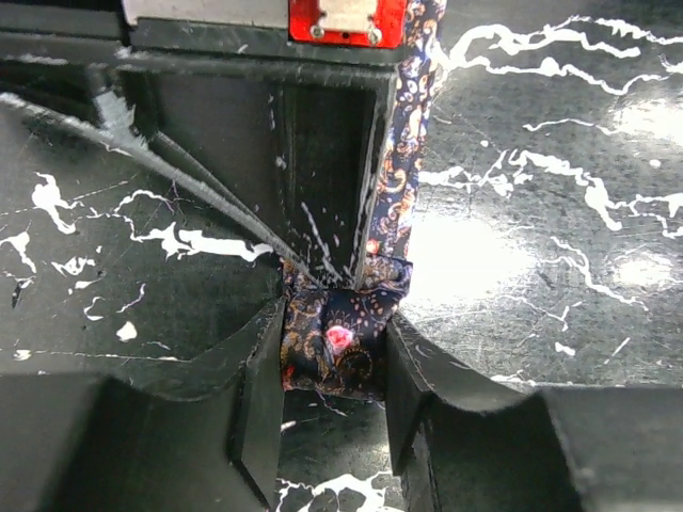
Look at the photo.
> How far do you reckon the spot at pixel (527, 368) is from the spot at pixel (280, 242), in centimeters? A rough figure will do.
approximately 11 centimetres
> Give the depth of the spot at pixel (527, 368) relative to the camera. Answer in centimeters. A rough figure will do.
approximately 16 centimetres
> Give me the difference in range between the spot at pixel (280, 242) and the spot at pixel (186, 464), the first being farther. Answer in centimeters. A rough figure will do.
approximately 8 centimetres
> Could you work out the distance between the spot at pixel (314, 491) and the spot at pixel (445, 186), in centimeters? A rough figure will do.
approximately 13 centimetres
> How far is the spot at pixel (314, 491) from where the picture was taken, in centimeters? A rough figure will do.
approximately 15 centimetres
> Which is farther from the spot the photo was taken from, the spot at pixel (445, 186) or the spot at pixel (353, 321)?
the spot at pixel (445, 186)
